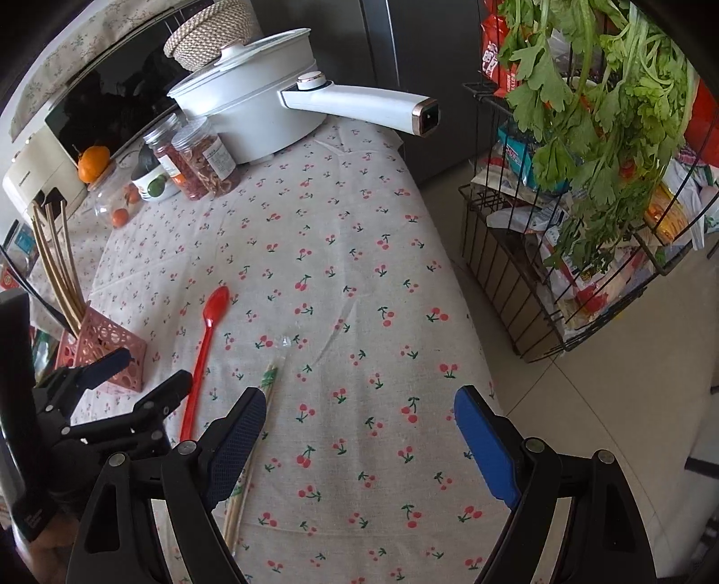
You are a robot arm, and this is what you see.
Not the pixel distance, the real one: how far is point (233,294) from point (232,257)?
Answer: Around 5.3cm.
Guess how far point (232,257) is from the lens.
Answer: Around 28.9cm.
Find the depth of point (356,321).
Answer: Around 22.7cm.
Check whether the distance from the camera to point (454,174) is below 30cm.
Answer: No.
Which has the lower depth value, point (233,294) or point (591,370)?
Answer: Point (233,294).
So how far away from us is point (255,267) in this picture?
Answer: Around 27.5cm.
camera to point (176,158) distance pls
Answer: Around 28.2cm.
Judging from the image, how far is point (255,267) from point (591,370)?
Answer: Around 66.2cm.
